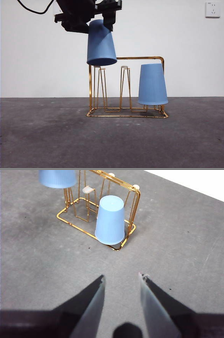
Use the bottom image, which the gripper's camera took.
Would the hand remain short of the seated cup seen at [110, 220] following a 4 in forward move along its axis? yes
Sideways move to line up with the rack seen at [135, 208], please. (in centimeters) My estimate is 2.6 cm to the right.
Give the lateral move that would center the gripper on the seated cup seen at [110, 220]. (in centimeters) Roughly 3.4 cm to the left.
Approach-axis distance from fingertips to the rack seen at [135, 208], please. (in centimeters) 32.6 cm ahead.
